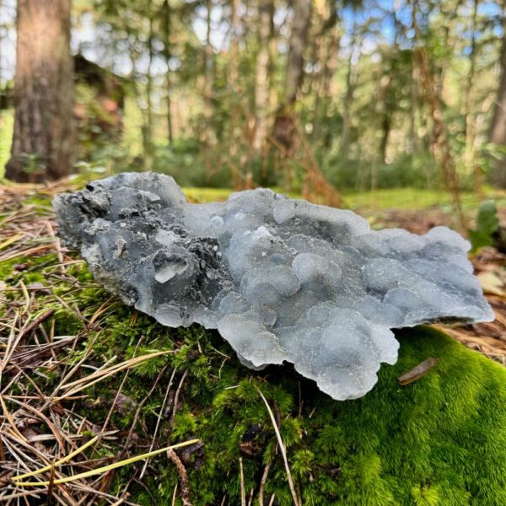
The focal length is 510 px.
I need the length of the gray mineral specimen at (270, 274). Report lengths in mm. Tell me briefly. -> 130 mm.
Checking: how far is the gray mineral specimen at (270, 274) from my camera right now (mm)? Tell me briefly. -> Roughly 143 mm from the viewpoint.
